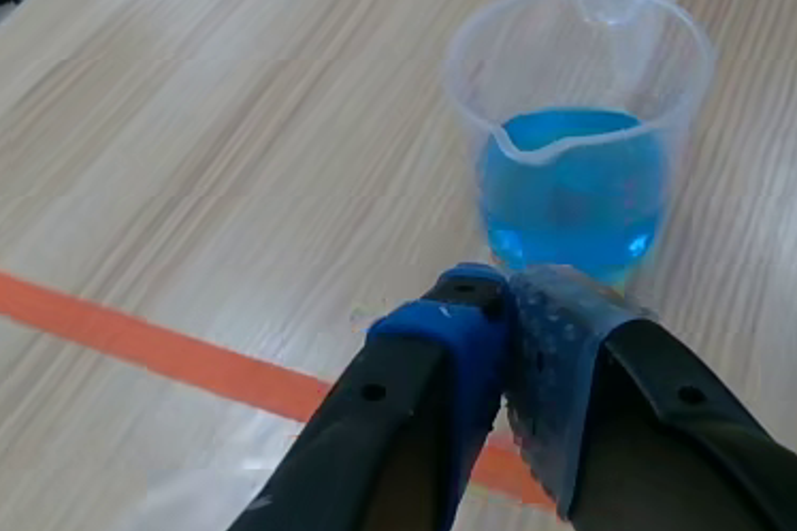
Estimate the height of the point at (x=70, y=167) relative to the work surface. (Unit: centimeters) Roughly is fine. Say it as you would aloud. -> zero centimetres
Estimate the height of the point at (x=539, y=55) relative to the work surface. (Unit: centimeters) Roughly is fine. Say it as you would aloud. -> seven centimetres
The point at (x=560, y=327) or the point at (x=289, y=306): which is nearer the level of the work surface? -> the point at (x=289, y=306)
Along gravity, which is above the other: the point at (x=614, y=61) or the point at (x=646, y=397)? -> the point at (x=646, y=397)
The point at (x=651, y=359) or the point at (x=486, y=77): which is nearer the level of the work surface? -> the point at (x=486, y=77)
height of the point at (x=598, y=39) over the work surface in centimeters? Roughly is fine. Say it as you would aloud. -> seven centimetres
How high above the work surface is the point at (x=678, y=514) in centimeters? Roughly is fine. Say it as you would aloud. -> nineteen centimetres
